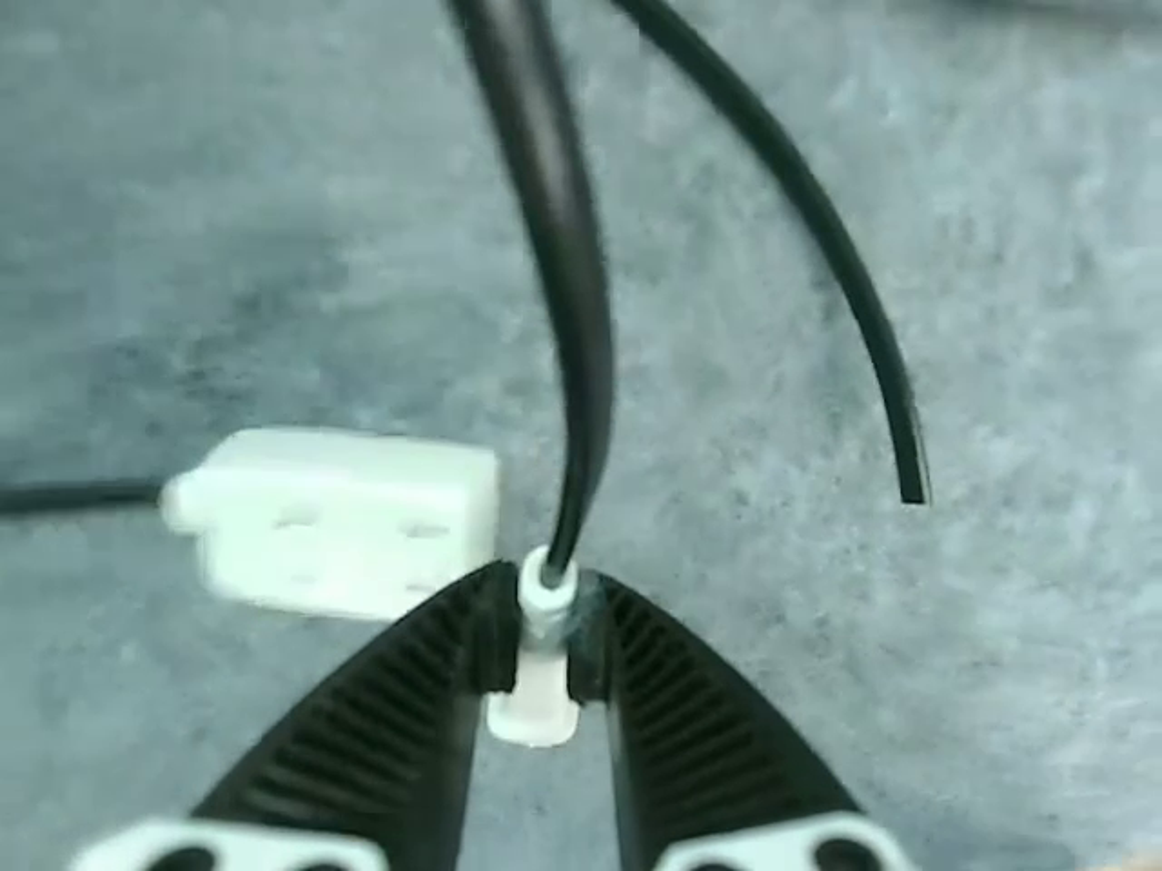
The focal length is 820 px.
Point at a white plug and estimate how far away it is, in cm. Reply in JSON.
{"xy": [313, 521], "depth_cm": 13.7}
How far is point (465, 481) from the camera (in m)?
0.140
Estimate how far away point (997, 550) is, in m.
0.163
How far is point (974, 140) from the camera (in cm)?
12.7
